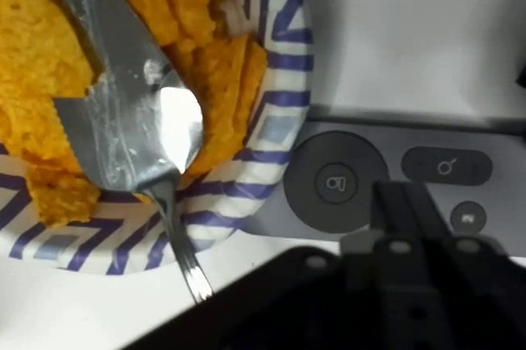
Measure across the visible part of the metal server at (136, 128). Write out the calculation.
Actual size ≈ 4.7 cm
Edge pixels: (81, 167), (190, 91)
Size in the image = sqrt((190 - 81)^2 + (167 - 91)^2) = 133 px
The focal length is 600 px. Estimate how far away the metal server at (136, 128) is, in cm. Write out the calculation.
Distance from the camera = focal length * actual size / size in the image = 600 * 4.7 / 133 = 21.2 cm
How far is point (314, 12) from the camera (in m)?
0.215
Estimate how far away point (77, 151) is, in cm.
20.5
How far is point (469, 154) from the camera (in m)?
0.216
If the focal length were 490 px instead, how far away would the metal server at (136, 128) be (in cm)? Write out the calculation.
Distance from the camera = focal length * actual size / size in the image = 490 * 4.7 / 133 = 17.3 cm
